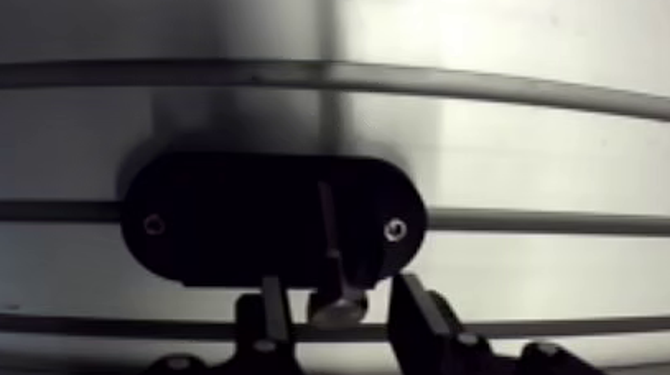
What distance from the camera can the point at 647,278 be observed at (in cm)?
25.6

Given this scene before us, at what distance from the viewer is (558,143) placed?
0.734ft

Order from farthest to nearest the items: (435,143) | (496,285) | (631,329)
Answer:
(631,329) → (496,285) → (435,143)

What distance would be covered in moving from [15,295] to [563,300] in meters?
0.222

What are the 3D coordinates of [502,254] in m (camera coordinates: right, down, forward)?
(0.066, 0.025, 0.239)

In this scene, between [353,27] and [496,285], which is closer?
[353,27]

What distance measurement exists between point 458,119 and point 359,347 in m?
0.098

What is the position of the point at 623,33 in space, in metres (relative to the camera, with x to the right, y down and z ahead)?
(0.107, -0.057, 0.211)

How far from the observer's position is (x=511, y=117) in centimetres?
21.8

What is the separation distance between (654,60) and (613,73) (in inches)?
0.80

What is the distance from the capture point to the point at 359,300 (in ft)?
0.579

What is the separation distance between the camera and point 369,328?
24.4cm

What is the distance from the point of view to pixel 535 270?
0.245 metres

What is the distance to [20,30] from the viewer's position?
0.180m

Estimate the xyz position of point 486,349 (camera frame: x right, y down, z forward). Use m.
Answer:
(0.036, 0.036, 0.139)

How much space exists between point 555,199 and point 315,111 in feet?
0.325

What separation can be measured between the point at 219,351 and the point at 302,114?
0.327 feet

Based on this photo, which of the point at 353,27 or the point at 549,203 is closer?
the point at 353,27

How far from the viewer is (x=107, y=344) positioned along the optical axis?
231mm

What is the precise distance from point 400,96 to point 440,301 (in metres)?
0.074

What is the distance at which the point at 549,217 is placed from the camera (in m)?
0.241

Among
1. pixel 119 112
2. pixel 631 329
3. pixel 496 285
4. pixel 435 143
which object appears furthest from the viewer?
pixel 631 329

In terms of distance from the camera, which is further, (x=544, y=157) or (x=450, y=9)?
(x=544, y=157)
